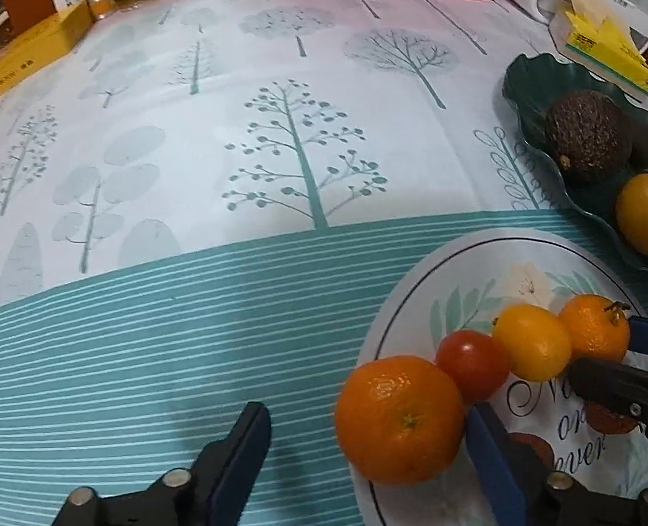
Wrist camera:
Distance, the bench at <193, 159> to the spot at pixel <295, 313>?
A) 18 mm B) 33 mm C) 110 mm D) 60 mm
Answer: C) 110 mm
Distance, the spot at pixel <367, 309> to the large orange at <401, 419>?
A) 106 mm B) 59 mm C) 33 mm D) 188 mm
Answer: B) 59 mm
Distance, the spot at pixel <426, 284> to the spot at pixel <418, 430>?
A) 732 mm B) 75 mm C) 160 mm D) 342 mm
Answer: B) 75 mm
